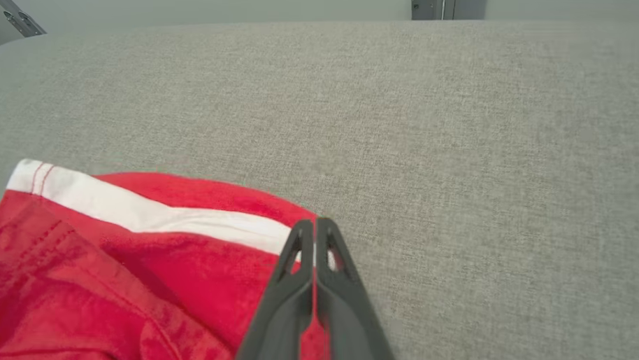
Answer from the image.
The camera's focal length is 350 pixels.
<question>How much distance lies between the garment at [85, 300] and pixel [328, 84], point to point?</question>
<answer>I get 0.195 m.</answer>
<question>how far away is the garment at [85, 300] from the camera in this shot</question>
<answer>0.147 m from the camera.</answer>
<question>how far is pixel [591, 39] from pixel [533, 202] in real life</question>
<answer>Roughly 0.143 m.</answer>
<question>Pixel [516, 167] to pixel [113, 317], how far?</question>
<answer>Somewhere around 0.210 m.</answer>
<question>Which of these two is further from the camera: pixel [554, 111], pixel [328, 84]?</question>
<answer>Pixel [328, 84] is further away.</answer>
